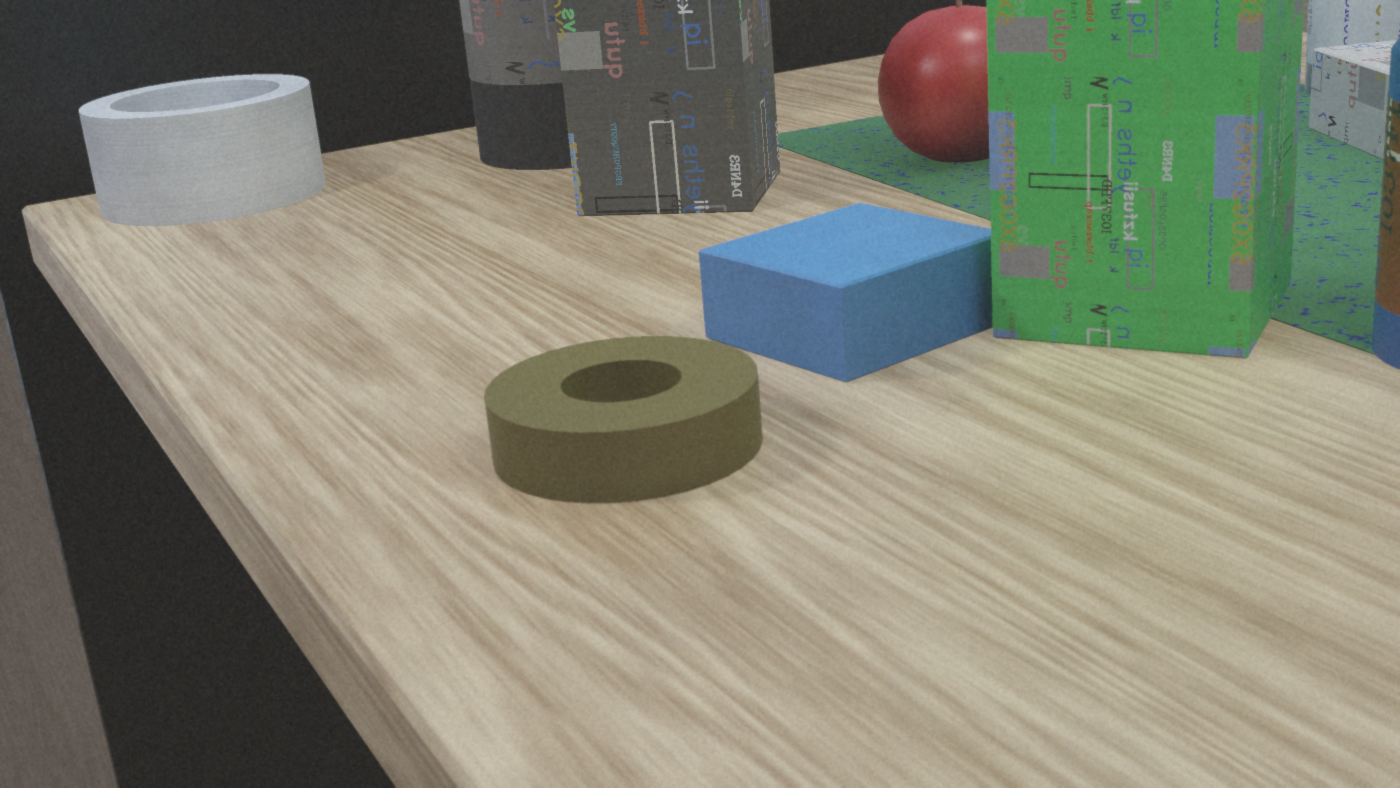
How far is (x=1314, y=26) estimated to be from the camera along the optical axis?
771 mm

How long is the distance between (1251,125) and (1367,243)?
0.464ft

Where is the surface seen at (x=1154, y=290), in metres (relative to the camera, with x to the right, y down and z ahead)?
(0.129, -0.029, 0.466)

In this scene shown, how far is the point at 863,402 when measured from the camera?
17.90 inches

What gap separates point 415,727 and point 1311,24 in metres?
0.619

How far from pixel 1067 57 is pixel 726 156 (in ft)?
0.729

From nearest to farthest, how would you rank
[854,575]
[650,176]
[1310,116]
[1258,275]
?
[854,575] < [1258,275] < [650,176] < [1310,116]

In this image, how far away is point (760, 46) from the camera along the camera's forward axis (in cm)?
67.8

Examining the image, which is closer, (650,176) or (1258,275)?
(1258,275)

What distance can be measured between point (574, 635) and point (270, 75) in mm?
528

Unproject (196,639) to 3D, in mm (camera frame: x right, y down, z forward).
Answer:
(-311, 152, 1015)

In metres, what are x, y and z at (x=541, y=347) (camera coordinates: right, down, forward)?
(-0.050, -0.015, 0.523)

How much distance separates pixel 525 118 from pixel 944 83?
7.94 inches

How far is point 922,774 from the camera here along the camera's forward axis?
28.5cm

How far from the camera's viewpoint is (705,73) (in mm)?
647

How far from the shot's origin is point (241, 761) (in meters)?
1.052

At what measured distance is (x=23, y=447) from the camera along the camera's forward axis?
3.040 metres

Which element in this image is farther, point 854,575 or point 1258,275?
point 1258,275

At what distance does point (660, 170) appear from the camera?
665 mm

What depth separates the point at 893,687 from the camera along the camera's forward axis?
1.027 ft

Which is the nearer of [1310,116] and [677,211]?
[677,211]

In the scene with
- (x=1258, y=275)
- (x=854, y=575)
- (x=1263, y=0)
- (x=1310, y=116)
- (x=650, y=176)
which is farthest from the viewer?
(x=1310, y=116)

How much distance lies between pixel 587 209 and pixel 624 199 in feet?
0.054
